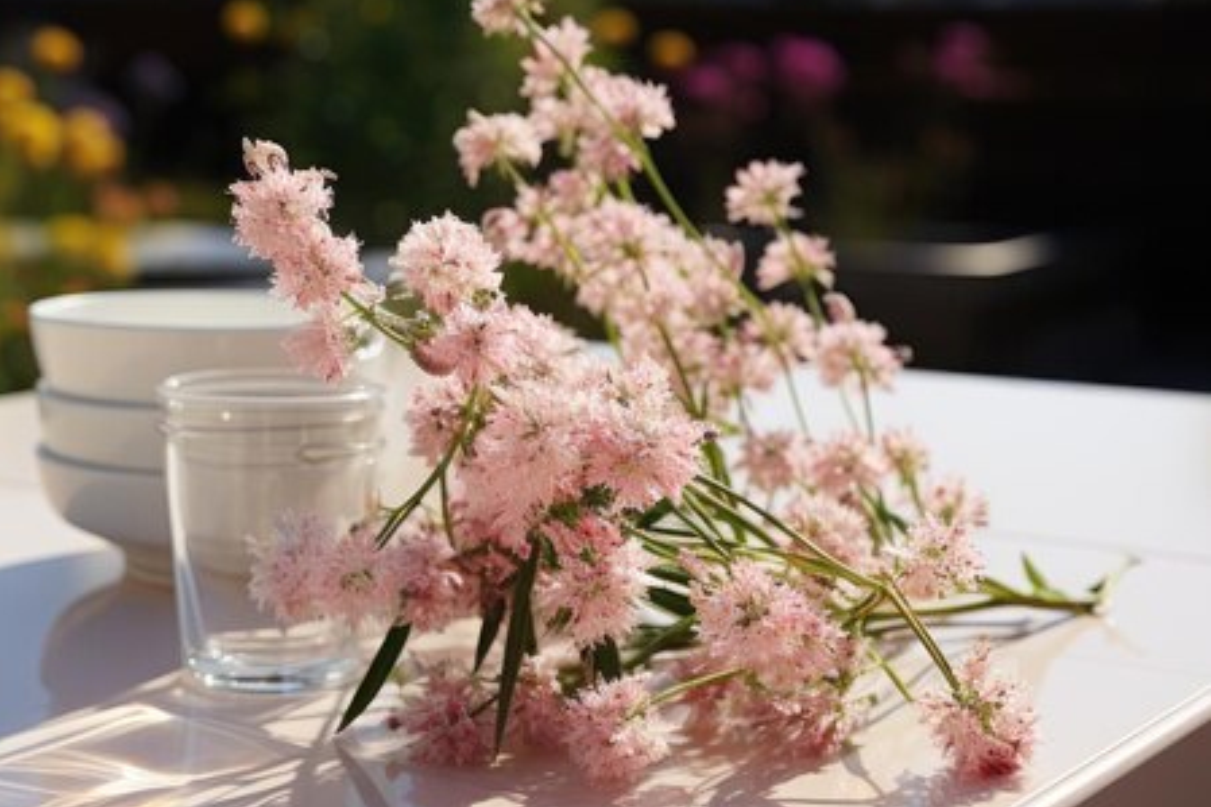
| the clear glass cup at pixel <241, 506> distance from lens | 1.12 meters |
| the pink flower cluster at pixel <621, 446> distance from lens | 0.98 meters |
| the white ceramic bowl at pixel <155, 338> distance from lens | 1.26 meters |
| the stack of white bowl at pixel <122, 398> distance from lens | 1.26 meters |
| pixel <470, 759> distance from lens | 1.04 meters |
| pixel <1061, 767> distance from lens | 1.03 meters |
